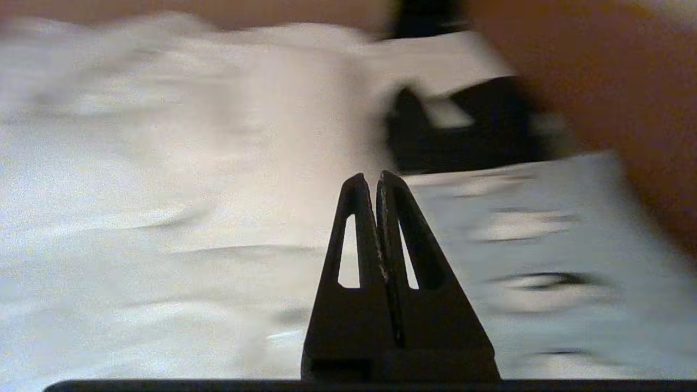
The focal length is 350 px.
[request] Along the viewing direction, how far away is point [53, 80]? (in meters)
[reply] The camera is 1.122 meters from point [53, 80].
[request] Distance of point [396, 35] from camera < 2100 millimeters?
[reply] yes
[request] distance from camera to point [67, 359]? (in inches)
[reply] Its depth is about 25.0 inches.
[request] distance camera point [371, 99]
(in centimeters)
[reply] About 105.9 centimeters.
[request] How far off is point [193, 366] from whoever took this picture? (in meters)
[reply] 0.614 meters.
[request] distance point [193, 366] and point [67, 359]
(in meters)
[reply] Looks like 0.240 meters.
